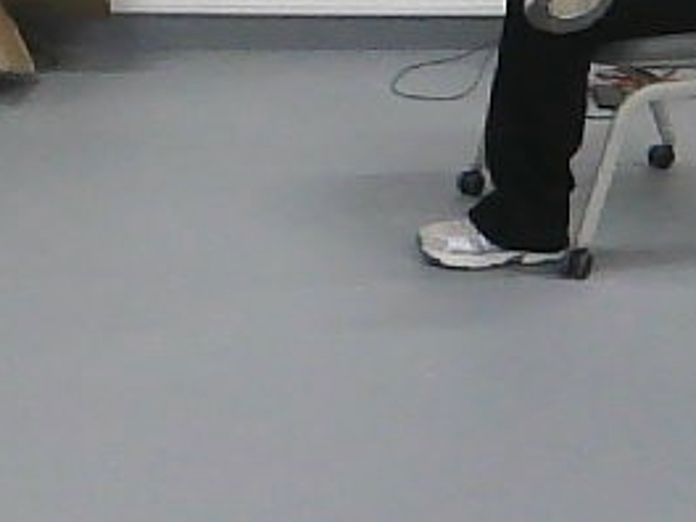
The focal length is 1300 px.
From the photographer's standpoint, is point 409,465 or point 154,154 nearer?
point 409,465

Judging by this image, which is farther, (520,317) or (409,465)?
(520,317)

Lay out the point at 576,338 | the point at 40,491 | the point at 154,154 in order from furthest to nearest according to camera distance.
the point at 154,154 > the point at 576,338 > the point at 40,491

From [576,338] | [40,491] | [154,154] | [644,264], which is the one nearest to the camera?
[40,491]

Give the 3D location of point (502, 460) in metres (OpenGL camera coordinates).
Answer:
(0.218, -0.283, -1.843)

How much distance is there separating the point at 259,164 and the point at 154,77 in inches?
29.16

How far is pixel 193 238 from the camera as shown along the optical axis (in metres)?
2.54

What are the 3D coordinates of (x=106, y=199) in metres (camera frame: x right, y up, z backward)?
(-0.501, 0.128, -2.714)

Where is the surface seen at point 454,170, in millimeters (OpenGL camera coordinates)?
(239, 203, -2941)

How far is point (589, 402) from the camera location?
2006 millimetres

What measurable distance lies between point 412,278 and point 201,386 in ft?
1.79

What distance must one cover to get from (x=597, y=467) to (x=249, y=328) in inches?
25.76

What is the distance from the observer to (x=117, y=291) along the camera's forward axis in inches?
91.29

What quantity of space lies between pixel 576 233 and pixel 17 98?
1587 millimetres

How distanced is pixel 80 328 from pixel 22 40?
1504mm

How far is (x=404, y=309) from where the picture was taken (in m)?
2.28

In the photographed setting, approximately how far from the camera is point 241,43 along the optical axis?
3.83m

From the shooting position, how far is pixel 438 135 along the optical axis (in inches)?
124.79

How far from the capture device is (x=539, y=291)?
2.37 meters

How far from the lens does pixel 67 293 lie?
2.30m

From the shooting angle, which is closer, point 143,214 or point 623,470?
point 623,470

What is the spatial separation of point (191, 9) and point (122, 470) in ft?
7.32

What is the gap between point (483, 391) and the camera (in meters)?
2.02
